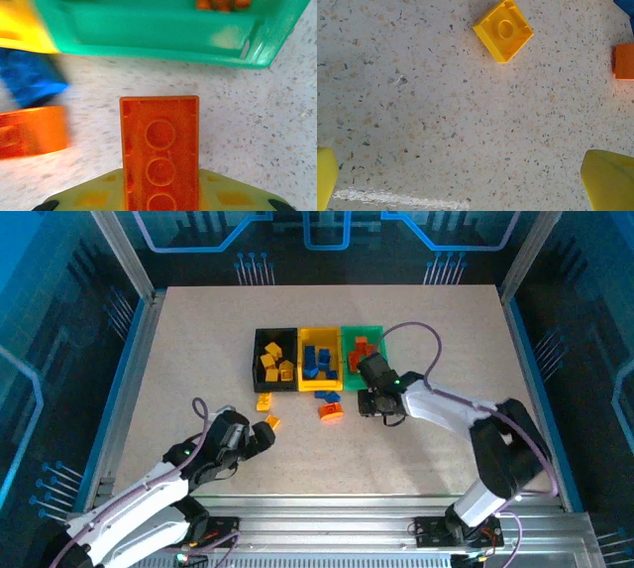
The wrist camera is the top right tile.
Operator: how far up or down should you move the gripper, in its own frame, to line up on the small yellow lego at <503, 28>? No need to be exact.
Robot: Up 25 mm.
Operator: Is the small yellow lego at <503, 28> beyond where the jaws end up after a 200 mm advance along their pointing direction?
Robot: No.
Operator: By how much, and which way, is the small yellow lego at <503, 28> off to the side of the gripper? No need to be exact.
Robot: Right 28 mm.
